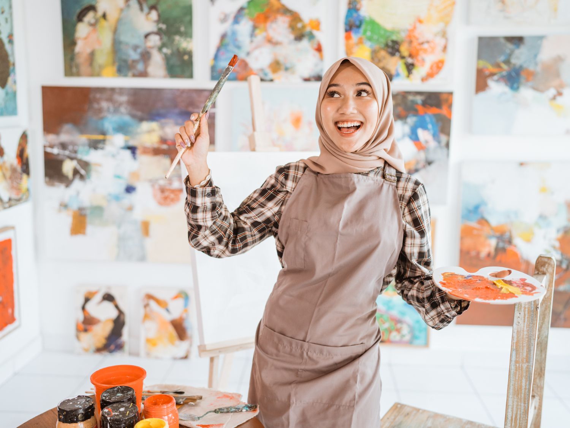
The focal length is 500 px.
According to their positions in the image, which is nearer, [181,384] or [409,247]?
[409,247]

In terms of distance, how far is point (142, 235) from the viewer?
302 cm

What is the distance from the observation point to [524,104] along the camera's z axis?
2.76 metres

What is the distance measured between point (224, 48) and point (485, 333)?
2275 mm

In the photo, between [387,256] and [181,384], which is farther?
[181,384]

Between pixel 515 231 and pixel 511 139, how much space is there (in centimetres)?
53

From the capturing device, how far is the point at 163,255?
3031 millimetres

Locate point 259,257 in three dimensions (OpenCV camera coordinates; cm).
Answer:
(-10, 18, 202)

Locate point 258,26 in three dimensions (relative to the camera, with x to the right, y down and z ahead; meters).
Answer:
(-0.15, -1.04, 2.78)

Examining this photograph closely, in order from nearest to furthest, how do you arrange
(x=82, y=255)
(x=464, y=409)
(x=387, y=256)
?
(x=387, y=256) → (x=464, y=409) → (x=82, y=255)

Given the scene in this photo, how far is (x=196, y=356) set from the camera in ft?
10.3

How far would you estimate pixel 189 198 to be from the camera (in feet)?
4.21

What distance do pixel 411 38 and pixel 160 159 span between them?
1.57 metres

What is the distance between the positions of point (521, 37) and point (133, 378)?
8.54 feet

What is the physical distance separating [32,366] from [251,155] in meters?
2.05

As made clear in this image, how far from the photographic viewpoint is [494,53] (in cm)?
274

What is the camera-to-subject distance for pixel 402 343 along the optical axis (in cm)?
304

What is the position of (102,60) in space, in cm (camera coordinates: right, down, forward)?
(-104, -88, 287)

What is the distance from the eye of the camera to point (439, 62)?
9.04ft

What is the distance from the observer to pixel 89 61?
287 centimetres

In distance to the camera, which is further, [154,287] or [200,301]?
[154,287]

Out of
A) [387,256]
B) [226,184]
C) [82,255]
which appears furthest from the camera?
[82,255]

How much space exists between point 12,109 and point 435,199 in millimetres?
2426
